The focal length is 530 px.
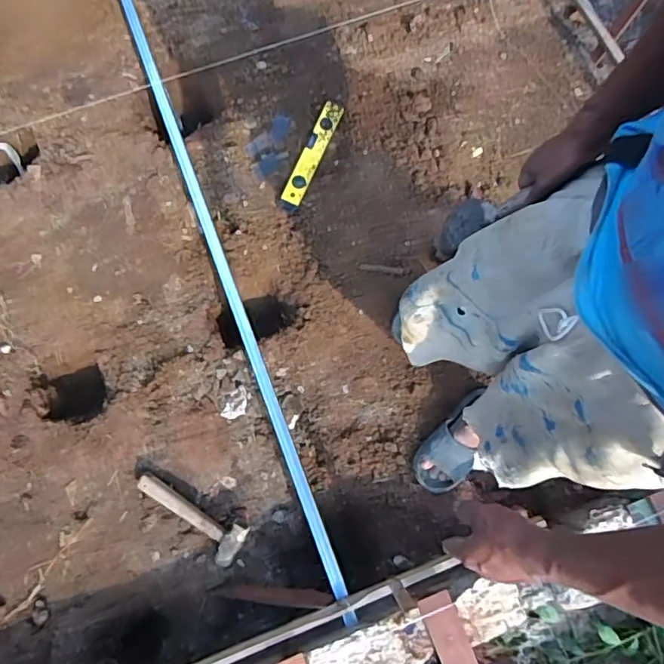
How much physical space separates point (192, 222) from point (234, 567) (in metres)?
0.800

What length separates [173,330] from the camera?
1.255 meters

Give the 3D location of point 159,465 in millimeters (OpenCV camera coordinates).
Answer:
(-387, 299, 1196)

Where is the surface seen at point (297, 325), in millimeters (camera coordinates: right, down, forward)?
(-81, -15, 1261)

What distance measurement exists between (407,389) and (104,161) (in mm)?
936

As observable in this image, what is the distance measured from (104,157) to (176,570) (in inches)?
39.22

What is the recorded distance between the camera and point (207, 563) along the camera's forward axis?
1.136m

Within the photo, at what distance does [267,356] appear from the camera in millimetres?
1249

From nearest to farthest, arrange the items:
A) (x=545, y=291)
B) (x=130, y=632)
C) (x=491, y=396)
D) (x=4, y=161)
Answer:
(x=545, y=291), (x=491, y=396), (x=130, y=632), (x=4, y=161)

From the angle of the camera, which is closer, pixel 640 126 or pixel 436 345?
pixel 640 126

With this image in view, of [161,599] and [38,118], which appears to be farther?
[38,118]

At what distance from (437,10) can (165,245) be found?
0.931 meters

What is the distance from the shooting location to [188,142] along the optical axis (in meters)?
1.333

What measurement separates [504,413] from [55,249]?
1091mm

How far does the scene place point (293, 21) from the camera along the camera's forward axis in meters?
1.390

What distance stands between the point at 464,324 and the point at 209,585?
31.57 inches

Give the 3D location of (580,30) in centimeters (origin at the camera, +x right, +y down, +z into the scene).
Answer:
(64.1, -77.7, 137.2)

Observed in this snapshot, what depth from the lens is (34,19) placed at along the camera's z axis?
4.471 feet

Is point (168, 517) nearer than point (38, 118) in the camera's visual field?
Yes

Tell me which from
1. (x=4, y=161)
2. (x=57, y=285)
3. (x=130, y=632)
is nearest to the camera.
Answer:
(x=130, y=632)

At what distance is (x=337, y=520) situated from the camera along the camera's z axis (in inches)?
47.92

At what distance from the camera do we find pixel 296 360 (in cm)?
125.1

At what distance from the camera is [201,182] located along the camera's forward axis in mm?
1326
